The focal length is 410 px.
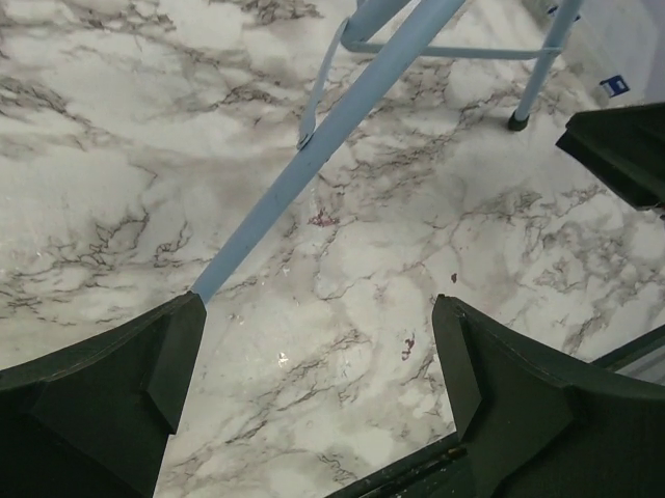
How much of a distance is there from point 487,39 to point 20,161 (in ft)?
1.44

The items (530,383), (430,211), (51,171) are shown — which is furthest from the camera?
(430,211)

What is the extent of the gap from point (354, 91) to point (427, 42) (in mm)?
35

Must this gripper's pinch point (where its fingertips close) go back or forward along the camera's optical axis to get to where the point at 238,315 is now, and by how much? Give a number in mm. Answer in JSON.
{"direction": "forward", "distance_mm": 134}

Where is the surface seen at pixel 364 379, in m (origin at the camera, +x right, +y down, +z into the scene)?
(0.023, 0.102, 0.330)

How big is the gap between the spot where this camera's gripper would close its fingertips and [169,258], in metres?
0.15

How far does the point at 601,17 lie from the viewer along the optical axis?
18.78 inches

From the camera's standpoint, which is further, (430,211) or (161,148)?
(430,211)

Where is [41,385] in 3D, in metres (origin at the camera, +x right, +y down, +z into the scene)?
(-0.051, 0.023, 0.069)

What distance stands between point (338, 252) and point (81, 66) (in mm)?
210

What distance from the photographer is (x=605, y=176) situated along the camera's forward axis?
0.32 meters

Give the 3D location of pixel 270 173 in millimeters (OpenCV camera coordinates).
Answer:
(-48, -60, 302)

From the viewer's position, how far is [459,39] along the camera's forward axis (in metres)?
0.41

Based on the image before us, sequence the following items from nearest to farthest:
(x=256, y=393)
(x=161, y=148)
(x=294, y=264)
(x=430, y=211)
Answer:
(x=161, y=148), (x=256, y=393), (x=294, y=264), (x=430, y=211)

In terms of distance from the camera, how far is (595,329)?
0.50m

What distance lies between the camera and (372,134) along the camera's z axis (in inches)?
13.83

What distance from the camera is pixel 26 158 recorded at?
229mm

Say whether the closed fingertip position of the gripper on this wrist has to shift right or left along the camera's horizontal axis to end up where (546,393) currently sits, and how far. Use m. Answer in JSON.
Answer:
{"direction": "right", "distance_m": 0.045}

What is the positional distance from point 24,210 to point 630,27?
0.67 metres

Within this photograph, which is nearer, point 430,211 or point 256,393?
point 256,393

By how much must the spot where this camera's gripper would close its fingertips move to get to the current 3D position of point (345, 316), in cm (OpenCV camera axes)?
(1.4, 3.1, 17.6)

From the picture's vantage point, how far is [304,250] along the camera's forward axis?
312mm

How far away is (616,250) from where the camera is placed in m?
0.54

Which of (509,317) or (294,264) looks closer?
(294,264)

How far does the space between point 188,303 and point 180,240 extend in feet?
0.47

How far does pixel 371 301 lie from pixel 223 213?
13.9 cm

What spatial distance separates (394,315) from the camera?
0.35 meters
